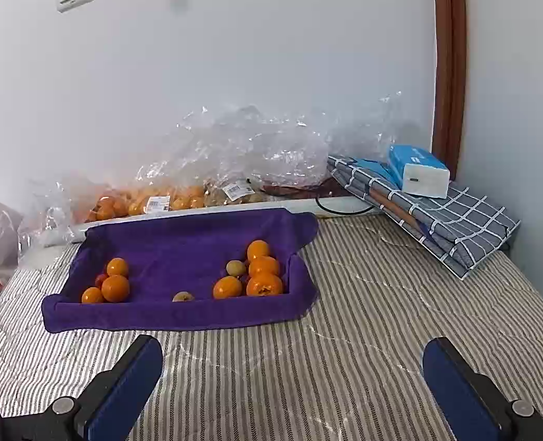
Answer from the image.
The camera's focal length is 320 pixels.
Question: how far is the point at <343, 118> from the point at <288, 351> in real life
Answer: approx. 49.7 cm

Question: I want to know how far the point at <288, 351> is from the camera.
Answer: approx. 32.1 cm

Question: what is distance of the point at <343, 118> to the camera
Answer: approx. 64.2 cm

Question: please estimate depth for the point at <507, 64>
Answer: approx. 42.7 cm

